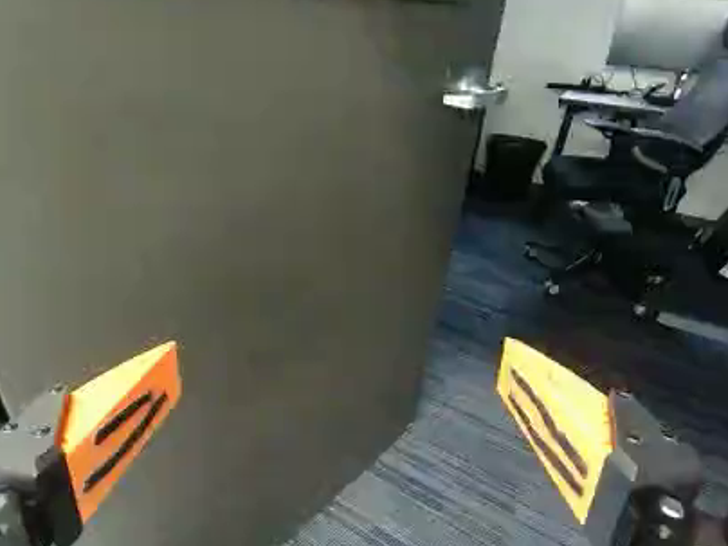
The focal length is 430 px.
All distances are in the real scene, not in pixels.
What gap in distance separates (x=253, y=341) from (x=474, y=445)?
91.3 cm

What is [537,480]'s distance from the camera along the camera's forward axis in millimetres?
1260

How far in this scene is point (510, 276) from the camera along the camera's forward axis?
2217 mm

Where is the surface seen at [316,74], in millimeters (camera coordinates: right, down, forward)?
(-66, -267, 567)

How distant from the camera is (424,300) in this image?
113.4 centimetres

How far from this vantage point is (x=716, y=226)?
101.91 inches

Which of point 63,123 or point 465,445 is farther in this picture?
point 465,445

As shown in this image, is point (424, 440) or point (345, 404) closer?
point (345, 404)

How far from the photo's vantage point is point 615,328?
6.275 feet

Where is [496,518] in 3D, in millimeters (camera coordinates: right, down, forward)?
(331, 623, 1153)

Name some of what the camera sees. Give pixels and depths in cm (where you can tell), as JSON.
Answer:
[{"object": "chair", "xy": [658, 146]}, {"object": "door", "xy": [224, 202], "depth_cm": 53.4}]

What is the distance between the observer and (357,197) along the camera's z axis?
2.432 feet

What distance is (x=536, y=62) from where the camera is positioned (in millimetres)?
2921

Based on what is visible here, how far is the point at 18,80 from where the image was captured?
32.5 centimetres

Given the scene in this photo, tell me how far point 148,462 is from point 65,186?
422 millimetres

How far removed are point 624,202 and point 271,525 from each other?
180.3cm

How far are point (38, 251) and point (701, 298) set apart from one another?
264.9cm

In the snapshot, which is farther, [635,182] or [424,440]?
[635,182]
